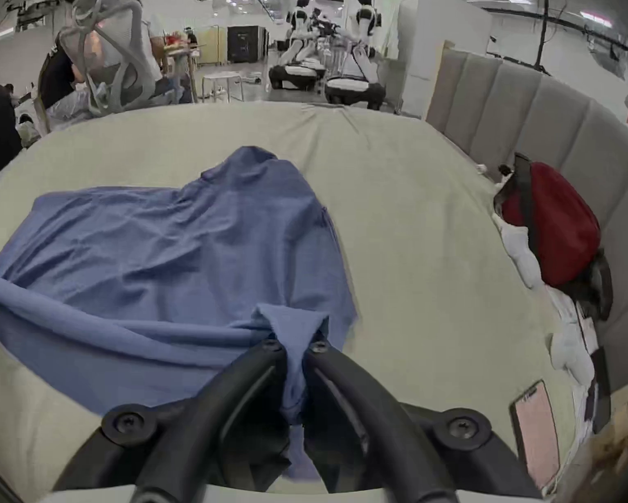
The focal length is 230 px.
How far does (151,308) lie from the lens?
7.77 inches

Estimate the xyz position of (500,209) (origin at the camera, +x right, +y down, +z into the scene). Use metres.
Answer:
(0.397, -0.078, 0.389)

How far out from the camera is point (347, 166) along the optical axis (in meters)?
0.443

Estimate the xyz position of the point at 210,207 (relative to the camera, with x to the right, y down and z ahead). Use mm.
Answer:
(-144, -59, 299)

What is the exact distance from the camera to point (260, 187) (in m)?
0.333

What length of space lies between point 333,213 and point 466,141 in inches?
23.96

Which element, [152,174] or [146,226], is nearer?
[146,226]

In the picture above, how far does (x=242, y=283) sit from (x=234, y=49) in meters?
7.206

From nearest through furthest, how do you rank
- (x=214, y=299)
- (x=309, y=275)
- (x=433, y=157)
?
(x=214, y=299) → (x=309, y=275) → (x=433, y=157)

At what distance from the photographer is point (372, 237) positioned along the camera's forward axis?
31.6cm

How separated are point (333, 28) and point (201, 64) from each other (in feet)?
17.439

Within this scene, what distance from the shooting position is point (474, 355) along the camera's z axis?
21.3cm

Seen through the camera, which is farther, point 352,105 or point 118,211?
point 352,105

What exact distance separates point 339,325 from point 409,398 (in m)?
0.102

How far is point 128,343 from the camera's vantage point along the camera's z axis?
0.160 metres

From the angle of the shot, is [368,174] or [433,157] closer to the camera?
[368,174]

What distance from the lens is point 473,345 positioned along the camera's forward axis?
0.221m

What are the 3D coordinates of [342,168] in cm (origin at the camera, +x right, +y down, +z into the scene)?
(5.7, -16.0, 43.3)

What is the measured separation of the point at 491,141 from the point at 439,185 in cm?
30.0

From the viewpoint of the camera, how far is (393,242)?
0.315 meters

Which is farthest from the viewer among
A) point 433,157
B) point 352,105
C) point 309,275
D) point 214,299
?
point 352,105

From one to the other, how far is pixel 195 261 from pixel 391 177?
382mm

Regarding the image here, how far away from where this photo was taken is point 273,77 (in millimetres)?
2653
